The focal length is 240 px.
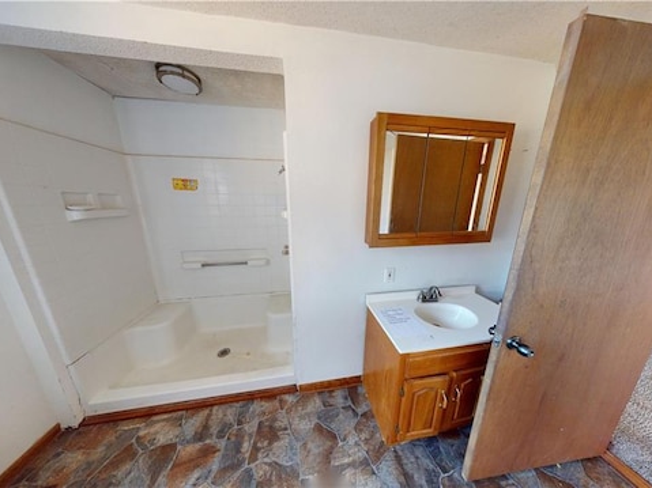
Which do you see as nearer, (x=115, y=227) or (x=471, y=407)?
(x=471, y=407)

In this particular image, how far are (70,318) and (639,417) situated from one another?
3585 millimetres

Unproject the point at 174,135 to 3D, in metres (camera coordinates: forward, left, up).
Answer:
(2.04, 1.30, 0.94)

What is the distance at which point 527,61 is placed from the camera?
1365 mm

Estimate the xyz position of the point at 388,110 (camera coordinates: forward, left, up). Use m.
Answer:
(1.31, -0.35, 0.74)

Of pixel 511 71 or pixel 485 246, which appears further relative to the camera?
pixel 485 246

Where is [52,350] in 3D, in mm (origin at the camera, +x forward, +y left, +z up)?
(1334, 1539, -599)

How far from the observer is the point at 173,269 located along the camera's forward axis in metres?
2.29

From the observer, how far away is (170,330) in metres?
2.04

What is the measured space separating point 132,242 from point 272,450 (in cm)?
190

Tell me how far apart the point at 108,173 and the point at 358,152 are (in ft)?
6.19

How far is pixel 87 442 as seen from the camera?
54.0 inches

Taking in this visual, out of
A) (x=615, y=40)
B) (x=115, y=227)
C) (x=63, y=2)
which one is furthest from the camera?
(x=115, y=227)

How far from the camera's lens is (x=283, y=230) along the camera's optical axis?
2.43 m

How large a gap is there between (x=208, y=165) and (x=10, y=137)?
3.62 feet

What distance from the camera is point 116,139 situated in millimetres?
1892

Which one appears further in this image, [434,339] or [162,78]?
[162,78]

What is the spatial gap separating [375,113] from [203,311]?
2345 mm

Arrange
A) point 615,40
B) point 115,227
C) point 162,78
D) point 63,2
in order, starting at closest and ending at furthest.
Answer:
point 615,40
point 63,2
point 162,78
point 115,227

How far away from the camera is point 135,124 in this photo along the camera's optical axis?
1.95 metres

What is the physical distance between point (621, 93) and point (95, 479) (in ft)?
8.73

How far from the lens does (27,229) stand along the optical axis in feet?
4.05

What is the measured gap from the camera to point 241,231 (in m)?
2.35
